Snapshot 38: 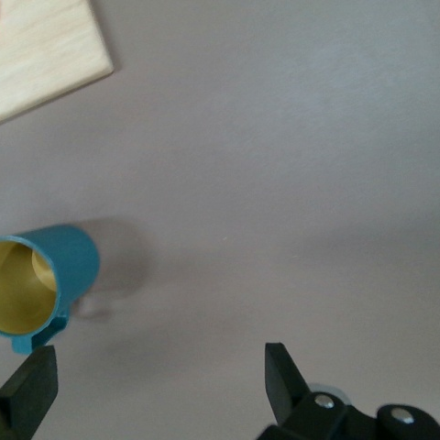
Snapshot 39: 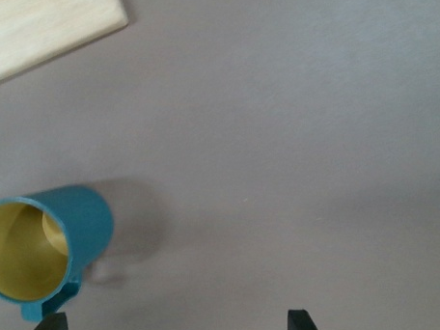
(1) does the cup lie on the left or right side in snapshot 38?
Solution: left
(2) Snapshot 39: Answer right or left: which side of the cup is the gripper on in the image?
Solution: right
